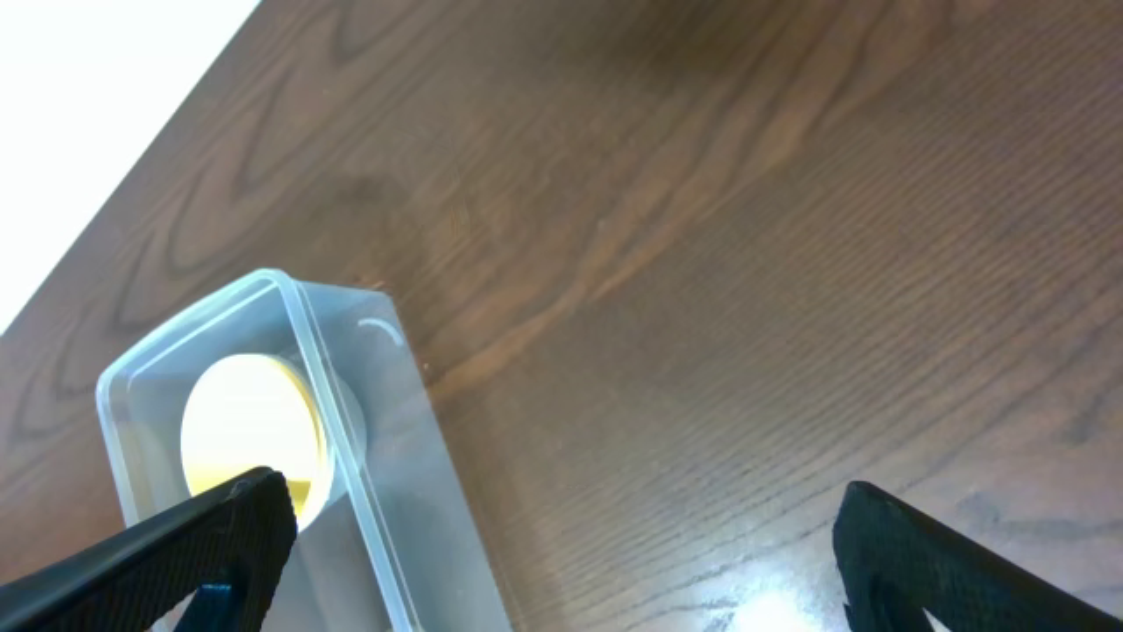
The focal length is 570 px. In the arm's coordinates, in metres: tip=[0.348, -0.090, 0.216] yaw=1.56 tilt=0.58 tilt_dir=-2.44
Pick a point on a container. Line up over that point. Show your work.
Container: pixel (388, 571)
Going straight down, the gripper lands at: (727, 380)
Offset right in the image ≈ -0.144 m
Offset up in the image ≈ -0.089 m
Image right, in the arm's axes = (cos(yaw), sin(yaw)) = (cos(1.56), sin(1.56)) = (0.011, 1.000)
Image up, in the arm's axes = (-sin(yaw), cos(yaw)) = (-1.000, 0.011)
Move = offset right × image right + offset up × image up = -0.144 × (0.011, 1.000) + (-0.089) × (-1.000, 0.011) = (0.087, -0.145) m
Goal = tip + move = (0.348, -0.090) + (0.087, -0.145) = (0.435, -0.235) m
Distance to move = √(0.087² + (-0.145)²) = 0.169 m
Lined up before the move (within 0.02 m)? 0.169 ≥ 0.02, so no
